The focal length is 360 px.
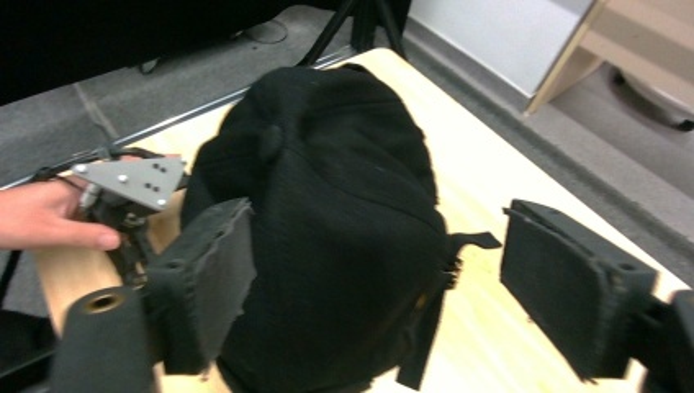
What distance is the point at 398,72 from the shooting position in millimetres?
620

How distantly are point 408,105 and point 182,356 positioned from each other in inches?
21.61

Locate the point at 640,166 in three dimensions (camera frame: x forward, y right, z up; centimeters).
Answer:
(138.0, 115.1, 11.7)

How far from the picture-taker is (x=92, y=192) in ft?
1.01

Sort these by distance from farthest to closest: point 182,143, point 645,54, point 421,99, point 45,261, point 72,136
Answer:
point 72,136 → point 645,54 → point 421,99 → point 182,143 → point 45,261

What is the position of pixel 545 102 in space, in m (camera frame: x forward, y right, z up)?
(1.555, 0.876, 0.413)

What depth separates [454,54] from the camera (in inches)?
64.35

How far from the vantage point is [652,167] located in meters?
1.38

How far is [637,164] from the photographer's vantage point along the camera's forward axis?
4.537 feet

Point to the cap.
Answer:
(328, 215)

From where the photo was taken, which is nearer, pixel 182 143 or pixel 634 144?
pixel 182 143

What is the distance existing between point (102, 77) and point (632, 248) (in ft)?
5.78

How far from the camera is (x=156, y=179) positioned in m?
0.31

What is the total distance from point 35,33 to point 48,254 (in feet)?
3.57

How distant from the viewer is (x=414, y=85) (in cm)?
60.2

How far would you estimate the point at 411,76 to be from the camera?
2.022 ft

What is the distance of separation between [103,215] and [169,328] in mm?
306

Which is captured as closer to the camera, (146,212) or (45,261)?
(146,212)
